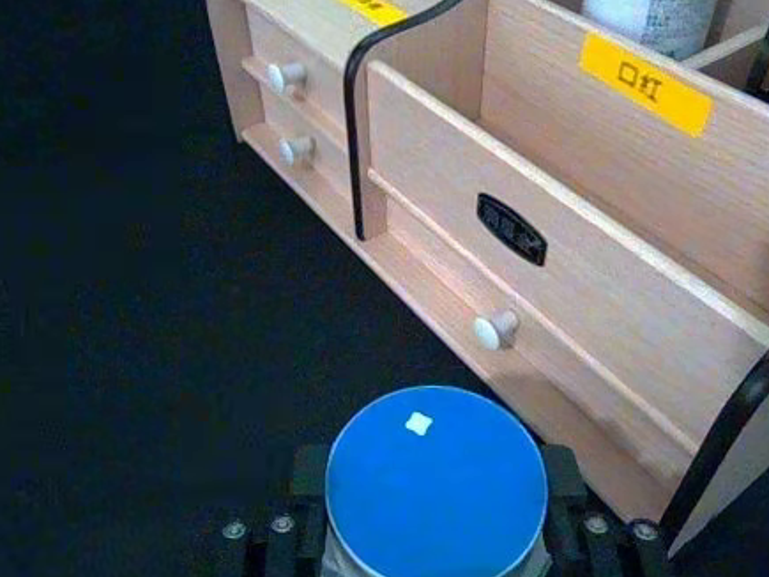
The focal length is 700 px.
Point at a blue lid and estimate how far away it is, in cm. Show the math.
Position in the image: (435, 498)
Edge pixels: (327, 489), (547, 489)
Apparent span = 547 − 327 = 220 px
Real span ≈ 4.6 cm
Depth = focal length × real span / apparent span = 700 × 4.6 / 220 = 14.6 cm
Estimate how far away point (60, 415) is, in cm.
25.0
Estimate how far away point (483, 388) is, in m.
0.254
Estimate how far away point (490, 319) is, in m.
0.244
